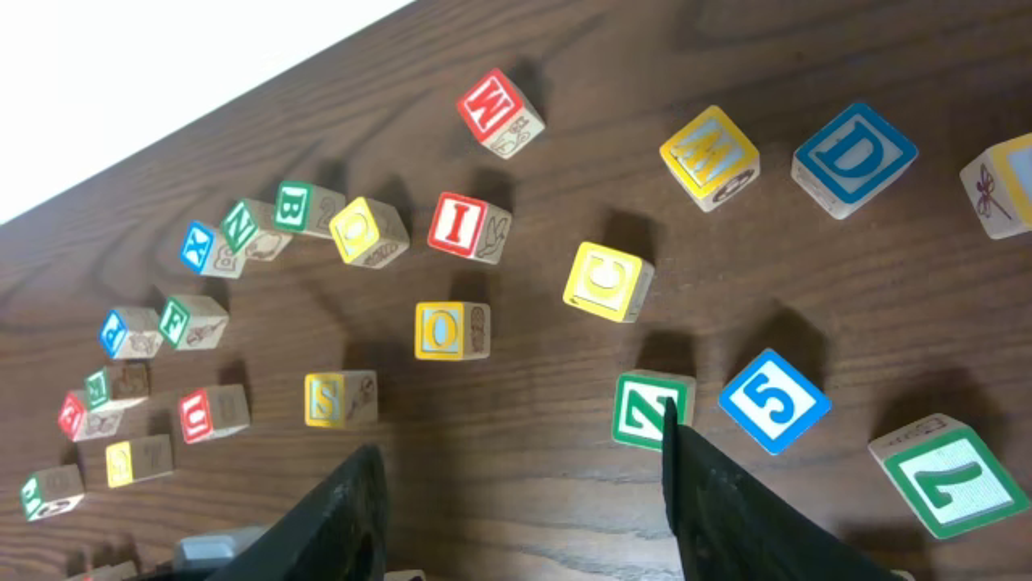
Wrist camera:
A gripper closing on the red-framed cube at (471,225) needs an opening of about 4.0cm.
Between the red-framed cube at (471,225) and the yellow cube at (610,275), the distance is 7.8cm.
For the yellow block at (352,225) versus the yellow cube at (610,275), the deeper object is the yellow block.
